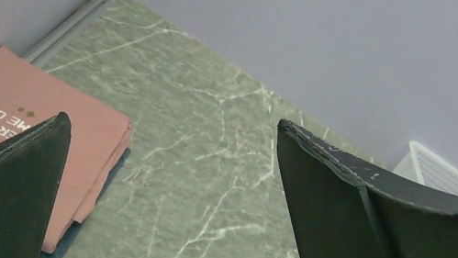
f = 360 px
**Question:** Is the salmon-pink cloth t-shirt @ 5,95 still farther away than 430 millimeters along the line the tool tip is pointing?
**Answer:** No

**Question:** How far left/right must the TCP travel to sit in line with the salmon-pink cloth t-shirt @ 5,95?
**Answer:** 244 millimeters to the left

